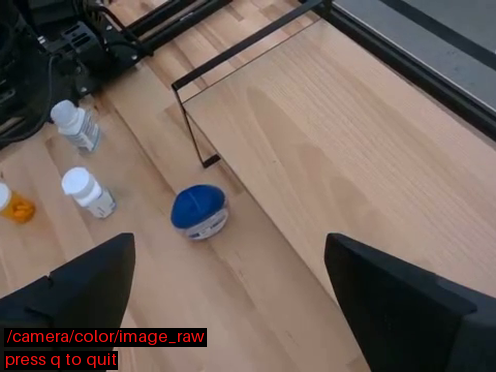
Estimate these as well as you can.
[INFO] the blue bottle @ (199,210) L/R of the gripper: left
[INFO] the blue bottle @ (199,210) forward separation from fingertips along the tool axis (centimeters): 25.7
